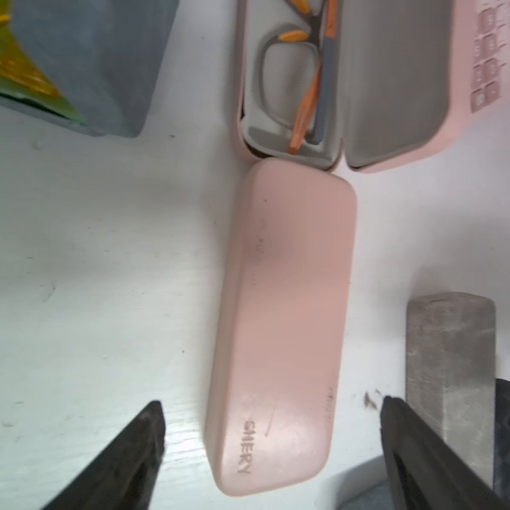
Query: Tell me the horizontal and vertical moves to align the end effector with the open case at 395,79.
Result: 6.1 cm right and 9.6 cm up
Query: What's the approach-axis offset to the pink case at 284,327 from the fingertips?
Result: 5.7 cm
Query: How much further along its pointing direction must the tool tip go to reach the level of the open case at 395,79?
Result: 11.2 cm
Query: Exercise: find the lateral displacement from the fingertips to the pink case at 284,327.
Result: 0.3 cm right
